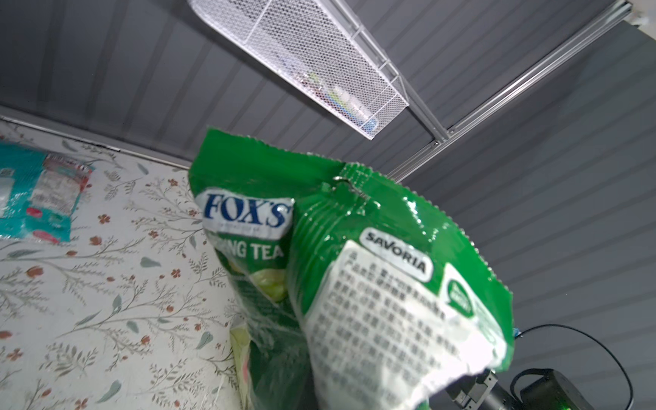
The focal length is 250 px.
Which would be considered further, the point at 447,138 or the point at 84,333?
the point at 447,138

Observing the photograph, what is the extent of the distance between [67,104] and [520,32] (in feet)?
3.17

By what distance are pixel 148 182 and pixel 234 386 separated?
405 millimetres

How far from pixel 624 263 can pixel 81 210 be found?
107.6 centimetres

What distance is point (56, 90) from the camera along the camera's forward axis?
0.46 m

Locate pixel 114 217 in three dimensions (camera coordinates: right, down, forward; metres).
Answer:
(-0.372, 0.021, 0.462)

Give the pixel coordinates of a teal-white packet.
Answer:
[18,195]

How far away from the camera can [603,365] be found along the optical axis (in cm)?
53.2

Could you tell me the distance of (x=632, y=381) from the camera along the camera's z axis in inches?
19.69

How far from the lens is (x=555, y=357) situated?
58.7 centimetres

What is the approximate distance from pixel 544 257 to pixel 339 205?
79.2cm

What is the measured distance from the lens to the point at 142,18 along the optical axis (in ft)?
1.33

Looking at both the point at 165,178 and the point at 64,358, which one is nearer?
the point at 64,358

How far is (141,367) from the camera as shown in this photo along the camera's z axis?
1.274 ft

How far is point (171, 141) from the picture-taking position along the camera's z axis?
1.960 feet

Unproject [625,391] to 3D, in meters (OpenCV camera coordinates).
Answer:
(0.628, 0.366, 0.503)

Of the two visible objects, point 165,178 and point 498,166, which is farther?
point 498,166

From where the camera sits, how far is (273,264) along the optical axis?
3.49 inches
